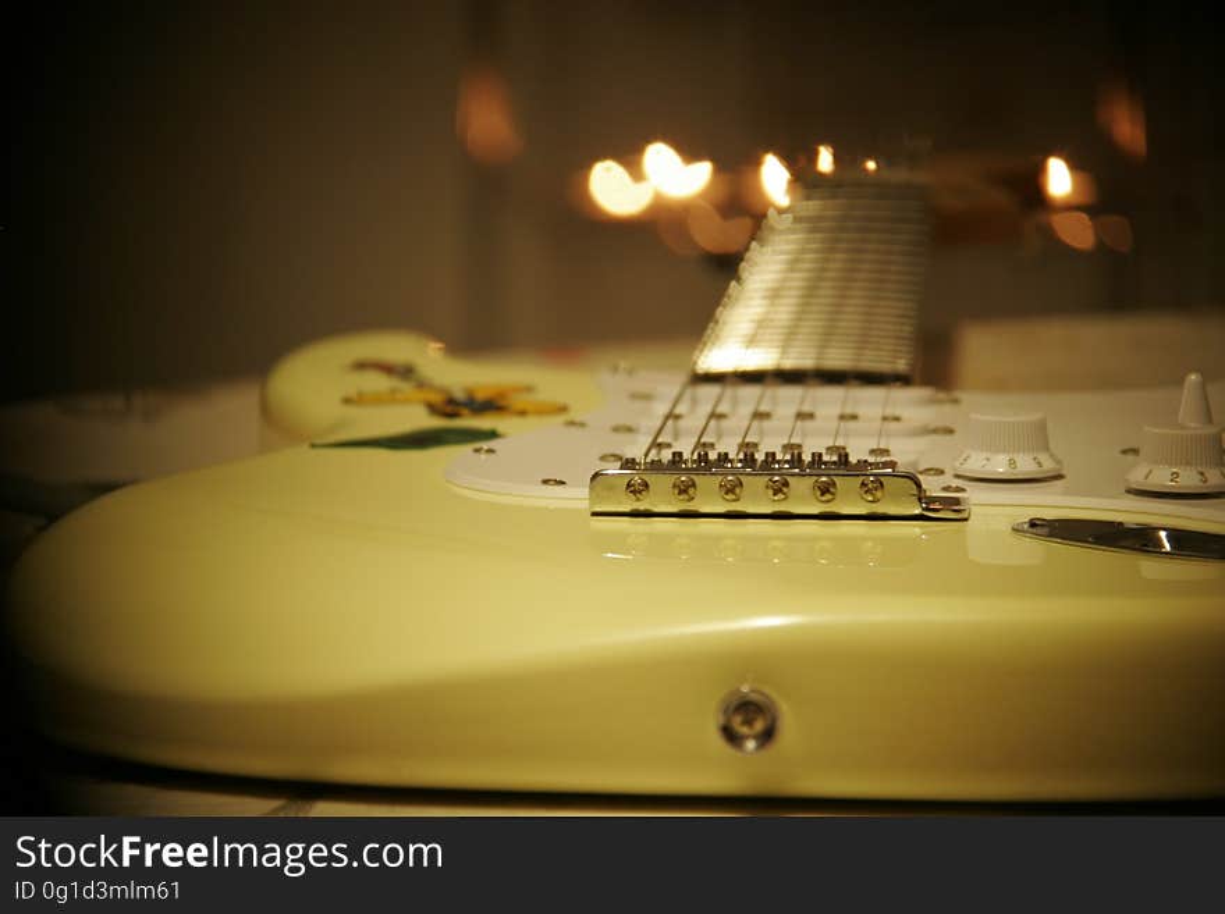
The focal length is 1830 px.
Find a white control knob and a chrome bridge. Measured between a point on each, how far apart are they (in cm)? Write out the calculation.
White control knob: pixel (1008, 450), depth ≈ 41.9 cm
Chrome bridge: pixel (767, 487), depth ≈ 40.4 cm
Gap across the image ≈ 5.7 cm
Depth gap = 41.9 - 40.4 = 1.5 cm
Total distance = √(gap across the image² + depth gap²) = √(5.7² + 1.5²) = 5.9 cm
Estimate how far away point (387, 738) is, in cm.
36.2
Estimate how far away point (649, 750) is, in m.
0.36
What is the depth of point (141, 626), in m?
0.38
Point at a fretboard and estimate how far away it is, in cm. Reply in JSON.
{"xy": [827, 287], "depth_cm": 56.3}
